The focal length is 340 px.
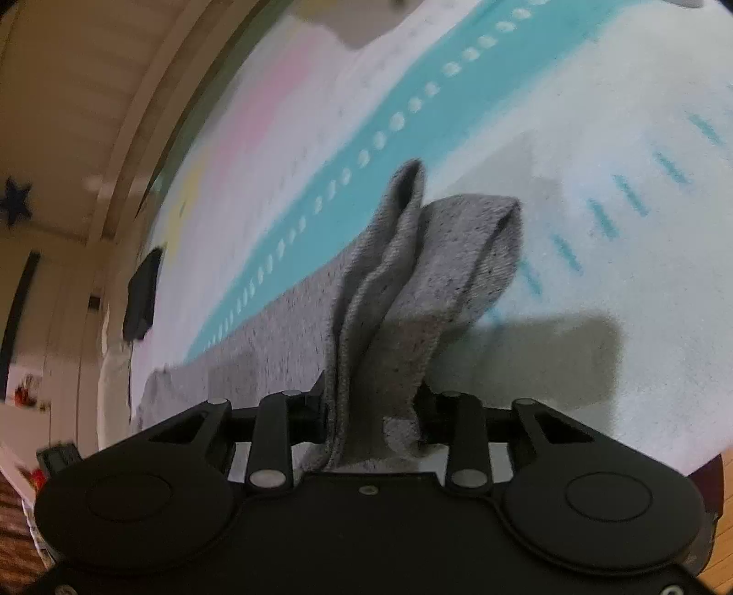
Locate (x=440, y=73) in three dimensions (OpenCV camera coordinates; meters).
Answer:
(0.047, -0.164, 0.194)

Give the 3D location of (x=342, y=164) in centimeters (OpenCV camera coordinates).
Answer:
(-2.4, -11.5, 25.2)

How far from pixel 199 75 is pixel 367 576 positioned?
1.291 m

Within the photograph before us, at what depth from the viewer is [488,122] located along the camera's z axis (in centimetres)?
16.3

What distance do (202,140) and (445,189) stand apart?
818 millimetres

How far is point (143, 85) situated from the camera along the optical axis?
2.562 ft

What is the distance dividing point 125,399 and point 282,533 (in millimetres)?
1096

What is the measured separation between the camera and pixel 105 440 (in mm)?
707

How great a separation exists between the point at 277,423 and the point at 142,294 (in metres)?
0.850

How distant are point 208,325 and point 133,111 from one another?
107.3 centimetres

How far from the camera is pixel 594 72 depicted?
0.384ft

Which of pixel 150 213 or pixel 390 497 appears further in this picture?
pixel 150 213

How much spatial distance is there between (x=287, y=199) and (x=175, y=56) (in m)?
1.034

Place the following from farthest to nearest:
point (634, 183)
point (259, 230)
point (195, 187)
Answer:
1. point (195, 187)
2. point (259, 230)
3. point (634, 183)

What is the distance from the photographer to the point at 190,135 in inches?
35.08

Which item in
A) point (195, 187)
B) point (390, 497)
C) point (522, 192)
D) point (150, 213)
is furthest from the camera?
point (150, 213)

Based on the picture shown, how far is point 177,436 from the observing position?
0.075 metres

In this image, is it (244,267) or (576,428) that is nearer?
(576,428)

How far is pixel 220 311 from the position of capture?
381 millimetres

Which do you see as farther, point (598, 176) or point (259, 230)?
point (259, 230)

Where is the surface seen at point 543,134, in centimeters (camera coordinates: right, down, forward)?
(8.6, -8.8, 14.0)

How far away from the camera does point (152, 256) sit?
73.1 cm

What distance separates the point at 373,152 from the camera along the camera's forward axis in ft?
0.750
